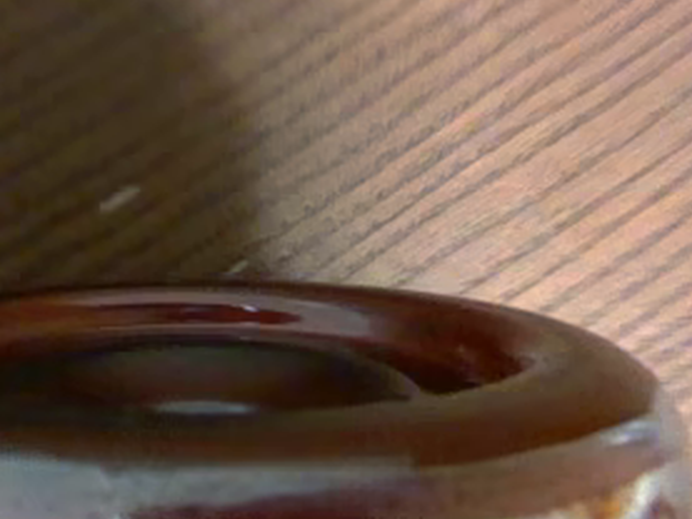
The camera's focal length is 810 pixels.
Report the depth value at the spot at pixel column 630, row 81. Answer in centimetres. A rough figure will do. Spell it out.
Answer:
thirteen centimetres
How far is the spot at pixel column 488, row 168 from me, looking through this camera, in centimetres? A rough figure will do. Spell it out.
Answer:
twelve centimetres
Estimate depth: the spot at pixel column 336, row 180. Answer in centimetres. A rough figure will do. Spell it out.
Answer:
eleven centimetres
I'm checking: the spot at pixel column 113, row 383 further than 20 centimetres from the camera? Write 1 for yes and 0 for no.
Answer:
0
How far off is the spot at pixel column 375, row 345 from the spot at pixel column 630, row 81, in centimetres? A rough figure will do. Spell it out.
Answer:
six centimetres
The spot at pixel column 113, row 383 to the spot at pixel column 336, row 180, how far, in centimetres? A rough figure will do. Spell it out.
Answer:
four centimetres
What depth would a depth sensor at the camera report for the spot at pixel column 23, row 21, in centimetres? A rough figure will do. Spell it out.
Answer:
nine centimetres
